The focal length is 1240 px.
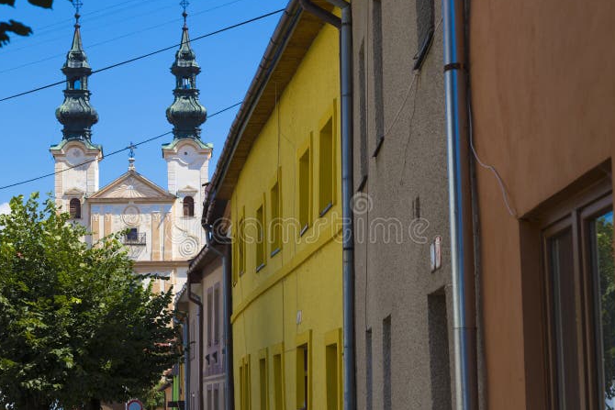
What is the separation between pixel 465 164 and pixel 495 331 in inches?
36.3

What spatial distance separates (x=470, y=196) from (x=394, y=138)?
2666 millimetres

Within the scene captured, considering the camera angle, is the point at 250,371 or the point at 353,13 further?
the point at 250,371

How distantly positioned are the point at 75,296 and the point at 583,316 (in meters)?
23.4

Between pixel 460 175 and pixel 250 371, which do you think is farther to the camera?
pixel 250 371

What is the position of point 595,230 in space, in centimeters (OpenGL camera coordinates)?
(108, -10, -464)

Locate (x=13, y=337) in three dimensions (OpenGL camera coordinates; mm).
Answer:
(-6166, -2790, -25940)

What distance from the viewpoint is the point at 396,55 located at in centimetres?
889

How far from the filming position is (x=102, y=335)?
1070 inches

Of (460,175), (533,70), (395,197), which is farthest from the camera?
(395,197)

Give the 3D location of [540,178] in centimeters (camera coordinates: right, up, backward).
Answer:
(94, 11, -500)

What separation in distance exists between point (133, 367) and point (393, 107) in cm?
2021

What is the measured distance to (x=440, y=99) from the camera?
7075 mm

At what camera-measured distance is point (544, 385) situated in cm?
531

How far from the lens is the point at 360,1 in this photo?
11302 millimetres

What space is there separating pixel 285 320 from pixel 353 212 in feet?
18.3

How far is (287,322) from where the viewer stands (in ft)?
54.9

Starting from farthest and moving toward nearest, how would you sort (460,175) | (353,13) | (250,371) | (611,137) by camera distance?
1. (250,371)
2. (353,13)
3. (460,175)
4. (611,137)

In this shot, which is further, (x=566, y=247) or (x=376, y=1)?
(x=376, y=1)

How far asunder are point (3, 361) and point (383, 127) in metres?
17.2

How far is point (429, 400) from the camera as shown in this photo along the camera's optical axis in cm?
732

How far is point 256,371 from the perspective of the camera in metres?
21.0

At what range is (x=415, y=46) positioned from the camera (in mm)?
8052
